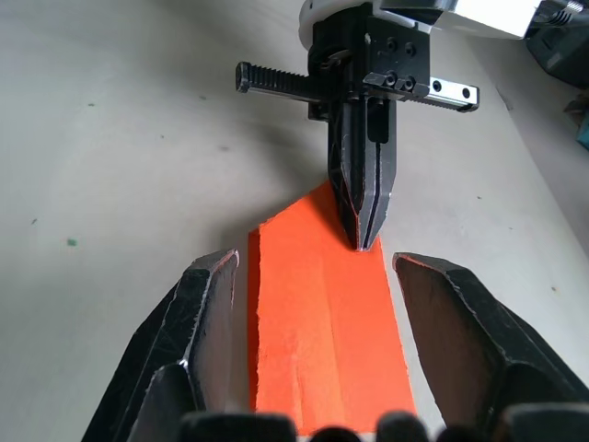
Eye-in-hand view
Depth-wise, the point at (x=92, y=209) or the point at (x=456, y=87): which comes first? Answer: the point at (x=92, y=209)
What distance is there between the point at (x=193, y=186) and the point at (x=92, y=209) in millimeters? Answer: approx. 43 millimeters
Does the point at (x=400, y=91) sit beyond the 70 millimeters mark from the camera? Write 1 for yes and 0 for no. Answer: 1
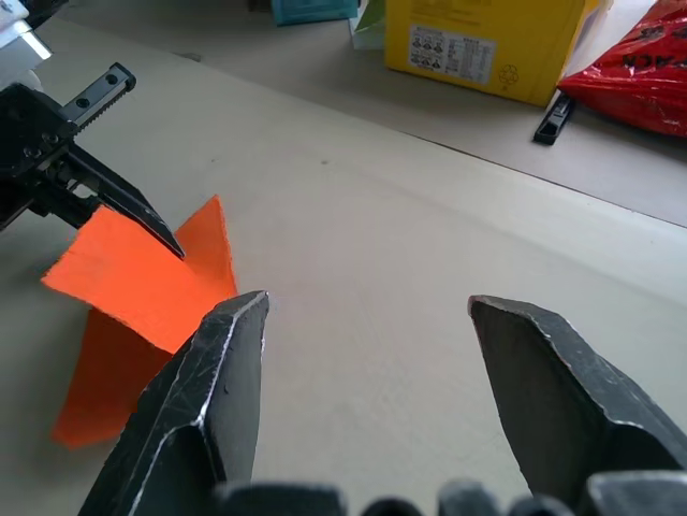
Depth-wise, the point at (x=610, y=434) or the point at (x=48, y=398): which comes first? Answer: the point at (x=610, y=434)
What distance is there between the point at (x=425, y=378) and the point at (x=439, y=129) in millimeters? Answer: approx. 200 millimeters
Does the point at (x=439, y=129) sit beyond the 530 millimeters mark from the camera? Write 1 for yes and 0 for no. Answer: 0
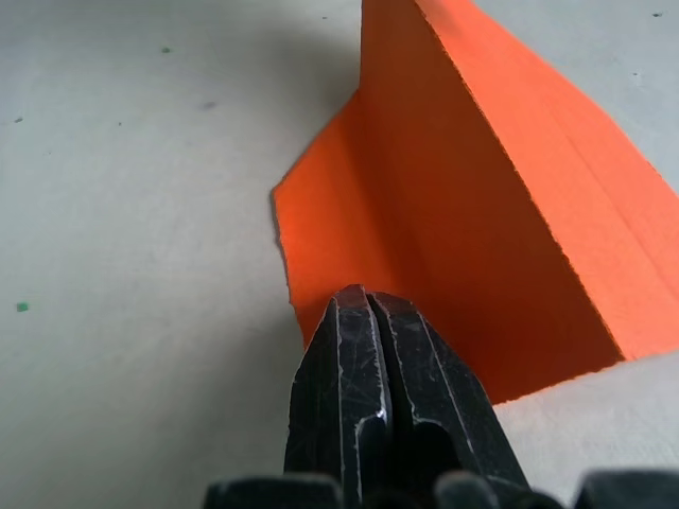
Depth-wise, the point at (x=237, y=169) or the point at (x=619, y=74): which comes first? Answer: the point at (x=237, y=169)
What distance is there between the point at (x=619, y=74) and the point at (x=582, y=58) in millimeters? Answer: approx. 14 millimeters
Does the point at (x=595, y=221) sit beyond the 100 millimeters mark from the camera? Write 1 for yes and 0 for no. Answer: 0
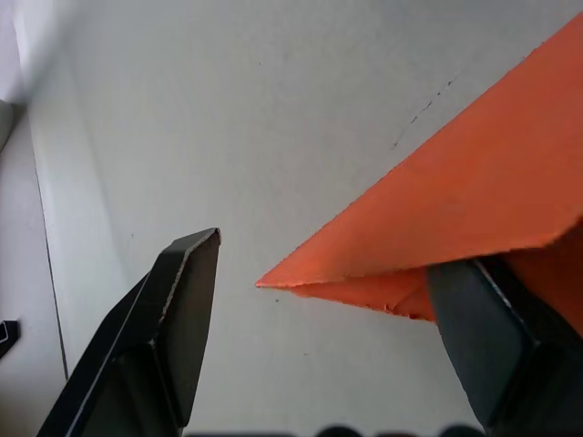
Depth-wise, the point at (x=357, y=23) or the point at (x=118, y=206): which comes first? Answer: the point at (x=357, y=23)
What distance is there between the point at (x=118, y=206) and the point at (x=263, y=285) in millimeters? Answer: approx. 116 millimeters
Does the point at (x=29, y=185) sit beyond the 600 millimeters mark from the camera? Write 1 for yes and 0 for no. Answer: 0
